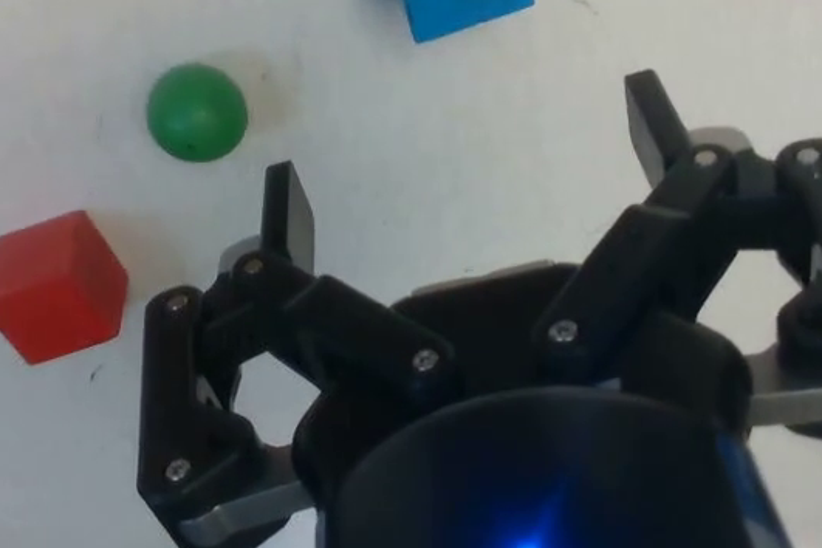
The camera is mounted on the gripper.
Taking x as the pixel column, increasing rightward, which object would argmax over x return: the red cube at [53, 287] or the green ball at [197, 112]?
The green ball.

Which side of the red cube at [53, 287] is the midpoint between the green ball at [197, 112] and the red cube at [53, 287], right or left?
Right.

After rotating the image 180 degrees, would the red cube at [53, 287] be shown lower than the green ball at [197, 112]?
No.

